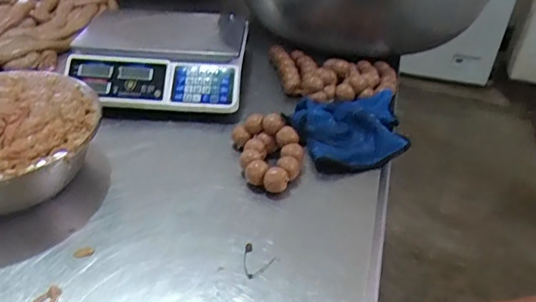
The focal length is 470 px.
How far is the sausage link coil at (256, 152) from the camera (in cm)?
75.9
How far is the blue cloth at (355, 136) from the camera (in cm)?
85.2
